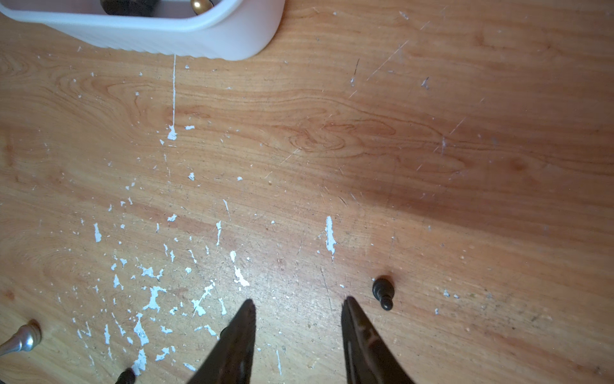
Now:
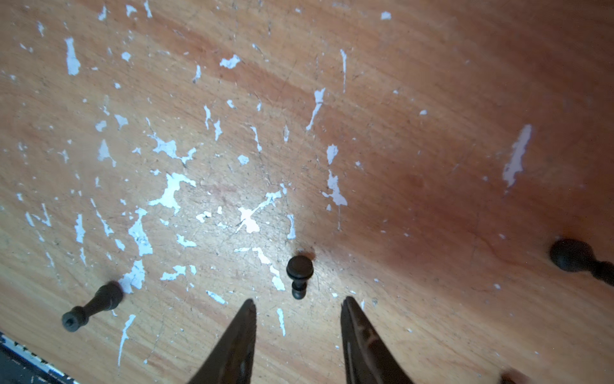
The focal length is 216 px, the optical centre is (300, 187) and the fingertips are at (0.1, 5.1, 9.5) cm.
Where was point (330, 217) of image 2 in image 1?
[242, 295]
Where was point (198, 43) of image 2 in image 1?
[155, 212]
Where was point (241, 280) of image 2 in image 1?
[202, 350]
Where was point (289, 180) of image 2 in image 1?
[214, 276]
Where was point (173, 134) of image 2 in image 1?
[150, 263]
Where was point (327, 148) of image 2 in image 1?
[230, 253]
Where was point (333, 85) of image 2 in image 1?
[224, 218]
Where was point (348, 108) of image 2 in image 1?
[234, 229]
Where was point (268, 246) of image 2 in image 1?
[212, 322]
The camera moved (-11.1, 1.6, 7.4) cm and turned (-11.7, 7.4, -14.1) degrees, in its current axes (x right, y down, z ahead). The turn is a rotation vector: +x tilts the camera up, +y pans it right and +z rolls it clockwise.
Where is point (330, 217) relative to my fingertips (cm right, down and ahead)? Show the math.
Match in image 1: (242, 295)
Lens distortion: small
Without the rotation = (242, 295) rotated by (11.7, -7.4, 14.1) degrees = (197, 229)
Parallax in x = 197 - 330 = -133 px
Pixels from centre = 197 - 300 = -103 px
Depth = (focal length * move right - pixels from centre * move ahead) / parallax = (216 * (-11.1) - (-103) * 7.4) / (-133) = (-2397.6 - (-762.2)) / (-133) = -1635.4 / (-133) = 12.3 cm
Right of the camera = (x - centre x) * depth / focal length = (330 - 300) * 12.3 / 216 = 1.7 cm
Down from the camera = (y - centre y) * depth / focal length = (217 - 187) * 12.3 / 216 = 1.7 cm
Offset = (right, down, depth) - fingertips = (1.7, 1.7, 12.3) - (0.1, 5.1, 9.5) = (1.6, -3.4, 2.8) cm
Between the fingers? no
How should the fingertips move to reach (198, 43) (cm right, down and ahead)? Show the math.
Match in image 1: (155, 212)
Lens distortion: small
Without the rotation = (155, 212) rotated by (11.7, -7.4, 14.1) degrees = (112, 124)
Parallax in x = 112 - 198 = -86 px
Pixels from centre = 112 - 300 = -188 px
Depth = (focal length * move right - pixels from centre * move ahead) / parallax = (216 * (-11.1) - (-188) * 7.4) / (-86) = (-2397.6 - (-1391.2)) / (-86) = -1006.4 / (-86) = 11.7 cm
Right of the camera ≈ -5.5 cm
Down from the camera ≈ -7.3 cm
Offset = (right, down, depth) - fingertips = (-5.5, -7.3, 11.7) - (0.1, 5.1, 9.5) = (-5.6, -12.4, 2.2) cm
Between the fingers? no
